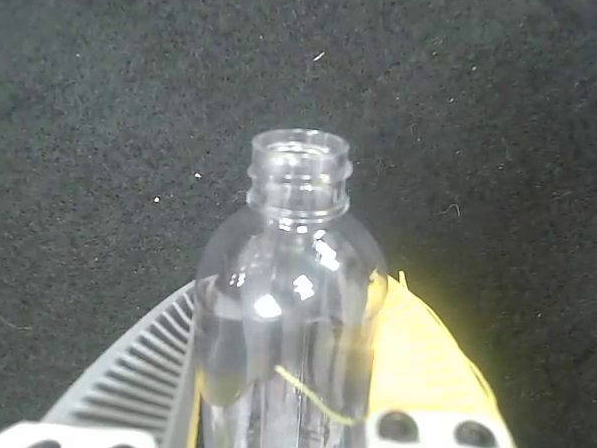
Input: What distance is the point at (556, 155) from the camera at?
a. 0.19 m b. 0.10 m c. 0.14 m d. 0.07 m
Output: c
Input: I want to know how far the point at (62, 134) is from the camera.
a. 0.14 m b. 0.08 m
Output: a
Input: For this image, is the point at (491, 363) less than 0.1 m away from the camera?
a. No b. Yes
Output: a
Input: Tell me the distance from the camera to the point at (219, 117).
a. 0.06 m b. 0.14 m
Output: b
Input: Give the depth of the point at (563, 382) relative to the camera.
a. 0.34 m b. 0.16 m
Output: b
